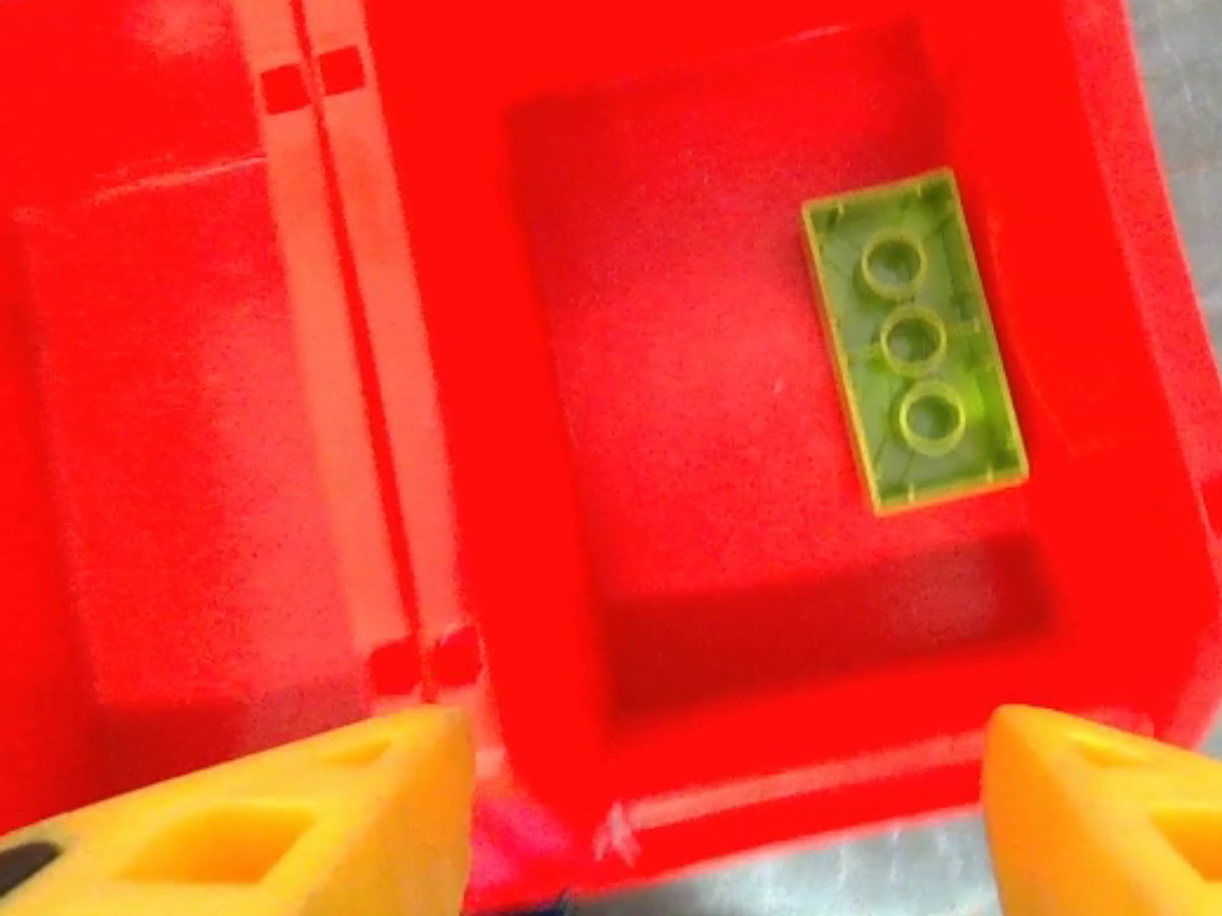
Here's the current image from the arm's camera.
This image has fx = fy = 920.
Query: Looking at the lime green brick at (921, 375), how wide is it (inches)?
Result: Approx. 1.3 inches
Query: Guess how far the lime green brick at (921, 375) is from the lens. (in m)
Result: Approx. 0.188 metres
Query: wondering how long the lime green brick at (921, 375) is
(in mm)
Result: Approx. 64 millimetres
